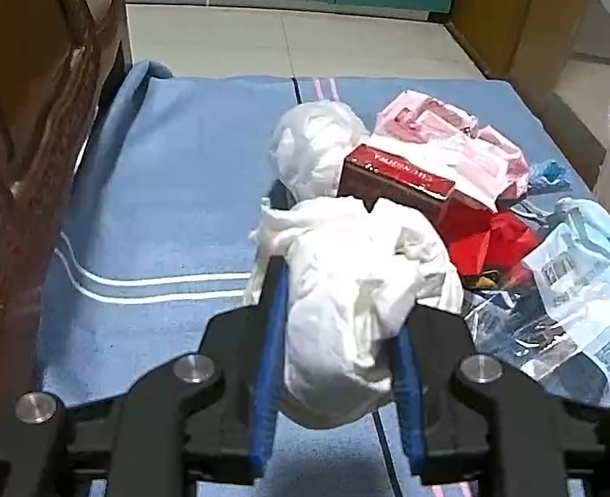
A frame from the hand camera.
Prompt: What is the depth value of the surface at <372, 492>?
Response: 23.0 centimeters

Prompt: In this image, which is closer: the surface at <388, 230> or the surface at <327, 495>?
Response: the surface at <388, 230>

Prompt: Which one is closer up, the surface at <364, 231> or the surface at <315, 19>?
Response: the surface at <364, 231>

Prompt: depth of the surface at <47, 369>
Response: 21.3 centimeters

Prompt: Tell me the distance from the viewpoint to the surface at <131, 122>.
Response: 40.0 centimeters

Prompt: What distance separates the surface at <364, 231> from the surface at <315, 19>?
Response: 162.6 centimeters

